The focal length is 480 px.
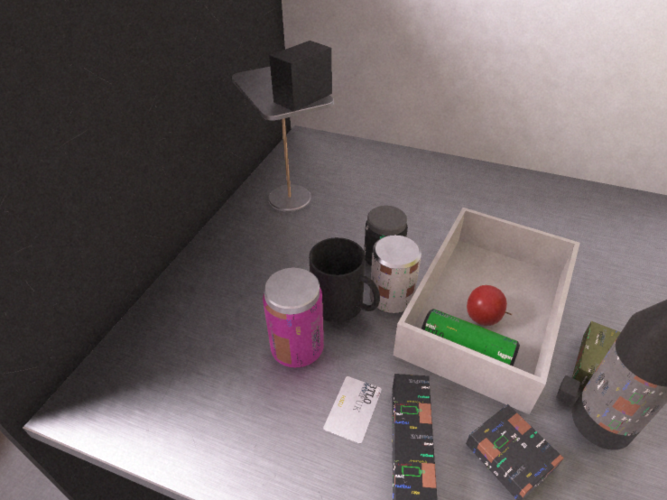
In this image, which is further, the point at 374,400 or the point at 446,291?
the point at 446,291

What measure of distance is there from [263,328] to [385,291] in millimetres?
201

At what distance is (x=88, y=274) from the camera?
2.319 ft

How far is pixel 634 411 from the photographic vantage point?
0.543 meters

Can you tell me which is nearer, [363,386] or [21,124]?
[21,124]

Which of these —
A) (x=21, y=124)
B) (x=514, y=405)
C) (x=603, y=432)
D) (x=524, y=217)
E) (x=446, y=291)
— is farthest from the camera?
(x=524, y=217)

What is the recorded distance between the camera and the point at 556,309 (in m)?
0.702

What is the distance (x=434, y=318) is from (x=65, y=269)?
523mm

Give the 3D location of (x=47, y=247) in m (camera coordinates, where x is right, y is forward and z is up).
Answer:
(-0.372, 0.626, 0.003)

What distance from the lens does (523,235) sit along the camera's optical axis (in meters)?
0.819

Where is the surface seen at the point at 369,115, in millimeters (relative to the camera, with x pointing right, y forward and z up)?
(87, 1136, 322)

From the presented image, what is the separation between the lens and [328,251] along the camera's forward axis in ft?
2.504

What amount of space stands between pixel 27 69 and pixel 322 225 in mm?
535

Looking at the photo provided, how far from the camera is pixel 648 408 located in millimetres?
534

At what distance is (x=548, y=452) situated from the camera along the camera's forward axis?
576mm

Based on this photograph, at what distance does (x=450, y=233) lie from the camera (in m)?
0.802

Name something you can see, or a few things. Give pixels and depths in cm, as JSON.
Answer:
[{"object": "can", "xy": [395, 272], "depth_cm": 70.3}, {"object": "box", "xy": [301, 75], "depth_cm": 73.8}, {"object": "block", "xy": [568, 390], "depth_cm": 64.6}, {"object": "card", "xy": [353, 410], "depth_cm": 64.9}]

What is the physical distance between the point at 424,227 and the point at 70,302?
61.5 cm
